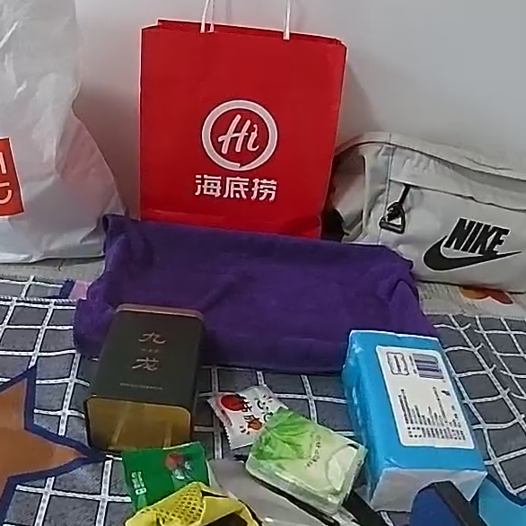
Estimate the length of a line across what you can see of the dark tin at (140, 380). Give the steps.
Physical span: about 7.9 cm
Endpoints: (92, 375), (196, 387)
Span in the image = sqrt((196 - 92)^2 + (387 - 375)^2) = 105 px
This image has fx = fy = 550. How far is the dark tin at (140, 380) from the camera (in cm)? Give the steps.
Distance from the camera = focal length * physical span / span in the image = 550 * 7.9 / 105 = 41.4 cm
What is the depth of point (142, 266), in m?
0.635
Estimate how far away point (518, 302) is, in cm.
66.1
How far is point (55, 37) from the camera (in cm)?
48.0
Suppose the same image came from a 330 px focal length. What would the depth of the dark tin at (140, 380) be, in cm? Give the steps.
Distance from the camera = focal length * physical span / span in the image = 330 * 7.9 / 105 = 24.8 cm
